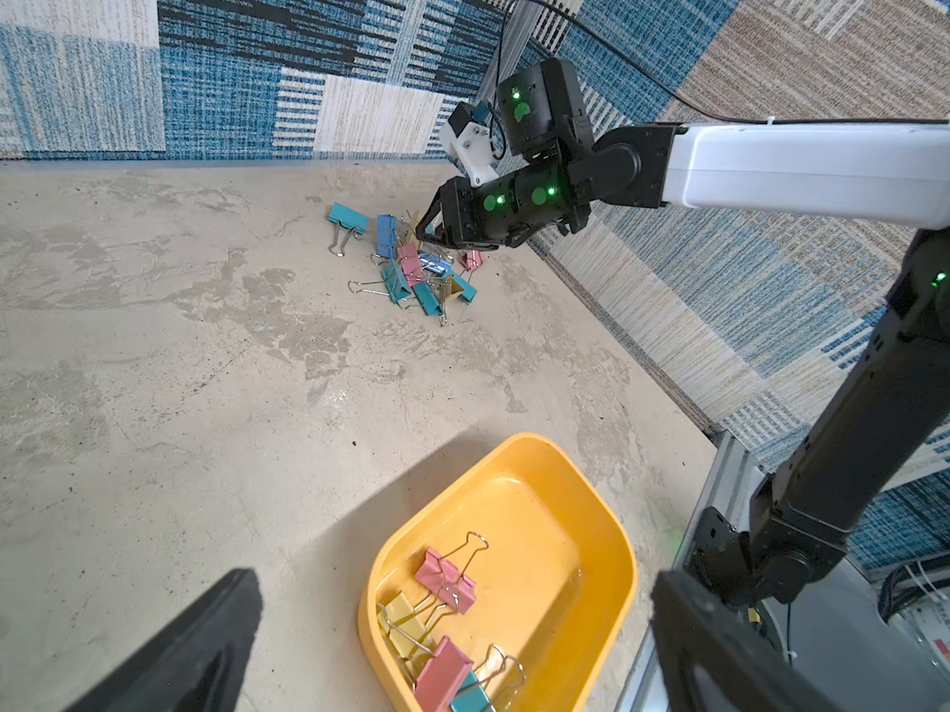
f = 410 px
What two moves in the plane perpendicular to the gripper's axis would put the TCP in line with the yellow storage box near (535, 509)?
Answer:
3.1 in to the right, 9.7 in down
